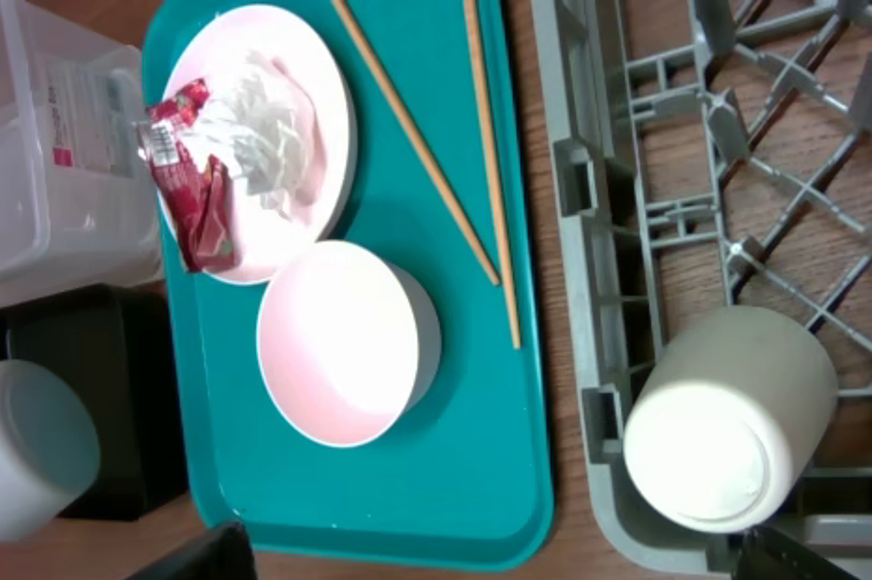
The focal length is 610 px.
Which one is farther, camera-wise: the white cup at (732, 412) or the red wrapper?

the red wrapper

Ignore everything else; how wide is the white cup at (732, 412)? I need it in cm. A rough figure will do.

about 6 cm

The red wrapper at (195, 189) is how far from the teal tray at (429, 498)? I need it in cm. A rough figure will do.

about 27 cm

